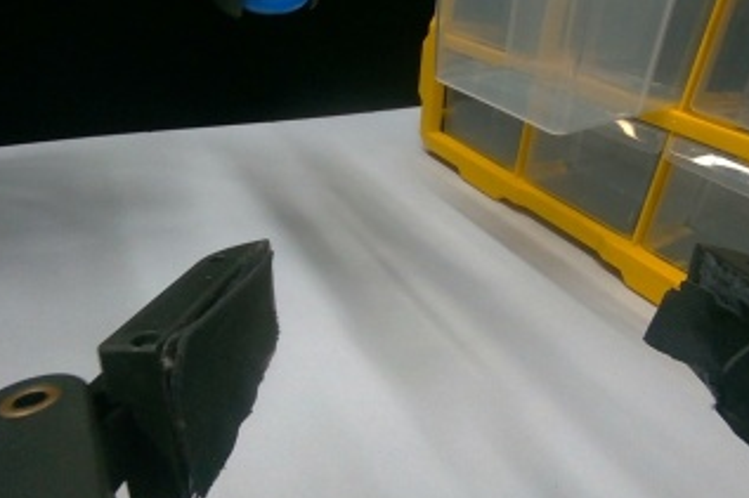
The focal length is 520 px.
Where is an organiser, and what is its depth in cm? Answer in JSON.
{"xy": [570, 34], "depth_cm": 24.2}
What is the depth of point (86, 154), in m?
0.46
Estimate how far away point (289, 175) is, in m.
0.46
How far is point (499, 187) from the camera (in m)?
0.45
